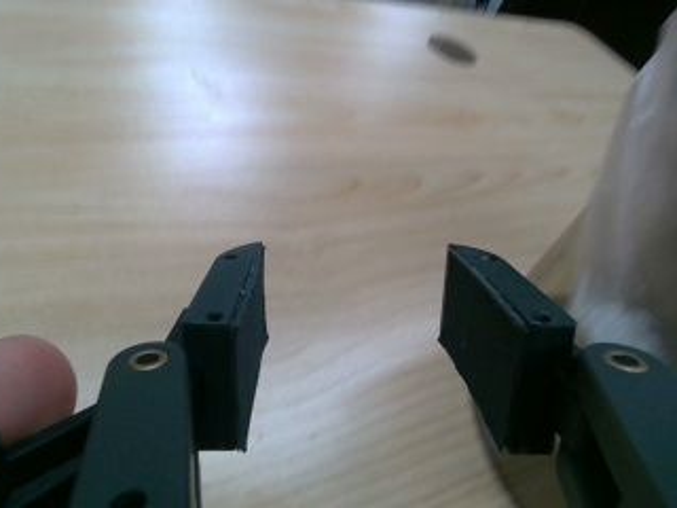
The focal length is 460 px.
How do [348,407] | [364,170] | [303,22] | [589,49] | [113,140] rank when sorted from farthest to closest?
1. [589,49]
2. [303,22]
3. [364,170]
4. [113,140]
5. [348,407]

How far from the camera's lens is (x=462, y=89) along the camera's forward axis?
380 millimetres

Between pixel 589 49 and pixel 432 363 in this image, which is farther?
pixel 589 49

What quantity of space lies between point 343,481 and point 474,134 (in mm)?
264

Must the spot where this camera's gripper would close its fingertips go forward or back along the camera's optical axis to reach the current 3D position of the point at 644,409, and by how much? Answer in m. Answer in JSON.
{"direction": "back", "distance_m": 0.055}

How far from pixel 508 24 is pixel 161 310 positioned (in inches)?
19.69

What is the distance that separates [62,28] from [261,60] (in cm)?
12.5

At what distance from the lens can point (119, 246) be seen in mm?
191

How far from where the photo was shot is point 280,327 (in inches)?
7.56

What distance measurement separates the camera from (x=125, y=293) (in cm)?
17.9

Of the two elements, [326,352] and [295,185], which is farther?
[295,185]

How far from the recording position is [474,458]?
0.597 ft

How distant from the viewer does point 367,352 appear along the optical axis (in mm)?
197

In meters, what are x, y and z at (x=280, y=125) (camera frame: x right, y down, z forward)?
(-0.036, -0.078, 0.277)

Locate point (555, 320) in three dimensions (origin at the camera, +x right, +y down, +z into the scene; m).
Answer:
(0.034, 0.011, 0.074)

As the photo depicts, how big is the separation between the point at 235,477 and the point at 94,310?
82 mm

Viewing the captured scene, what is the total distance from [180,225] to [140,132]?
6.8 cm

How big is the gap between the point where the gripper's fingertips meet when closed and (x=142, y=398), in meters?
0.06

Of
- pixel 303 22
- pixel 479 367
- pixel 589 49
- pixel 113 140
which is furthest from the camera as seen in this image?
pixel 589 49

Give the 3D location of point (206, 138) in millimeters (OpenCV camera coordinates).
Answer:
(-73, -64, 250)

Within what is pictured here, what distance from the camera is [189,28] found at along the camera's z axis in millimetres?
317

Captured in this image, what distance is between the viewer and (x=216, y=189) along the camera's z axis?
229 mm

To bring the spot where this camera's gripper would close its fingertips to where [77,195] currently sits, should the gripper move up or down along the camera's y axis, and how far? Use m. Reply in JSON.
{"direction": "up", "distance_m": 0.034}

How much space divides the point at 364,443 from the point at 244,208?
4.81 inches

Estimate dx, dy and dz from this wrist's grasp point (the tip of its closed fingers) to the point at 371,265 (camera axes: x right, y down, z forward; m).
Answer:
(0.012, -0.002, 0.115)

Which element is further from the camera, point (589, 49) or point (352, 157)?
point (589, 49)

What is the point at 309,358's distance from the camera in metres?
0.19
